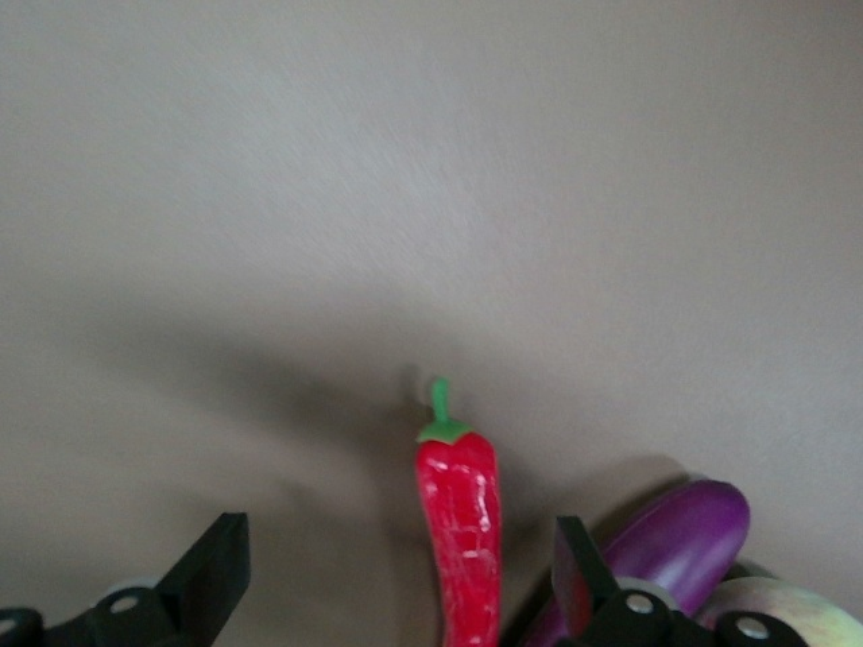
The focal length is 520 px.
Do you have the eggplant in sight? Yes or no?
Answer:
Yes
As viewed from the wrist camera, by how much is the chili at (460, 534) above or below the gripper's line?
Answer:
Down 1.4 cm
